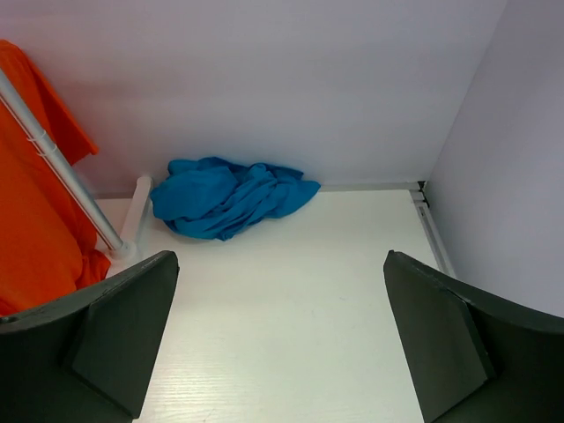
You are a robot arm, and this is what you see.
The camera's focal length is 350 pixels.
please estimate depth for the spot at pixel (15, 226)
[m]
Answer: 0.393 m or so.
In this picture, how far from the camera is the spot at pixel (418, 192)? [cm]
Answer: 73.4 cm, roughly.
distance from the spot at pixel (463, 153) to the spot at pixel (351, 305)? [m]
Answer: Looks like 0.328 m.
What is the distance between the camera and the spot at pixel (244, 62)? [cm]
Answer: 54.2 cm from the camera.
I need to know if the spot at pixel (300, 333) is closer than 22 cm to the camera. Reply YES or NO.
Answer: NO
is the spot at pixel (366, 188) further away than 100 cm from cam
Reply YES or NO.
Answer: NO
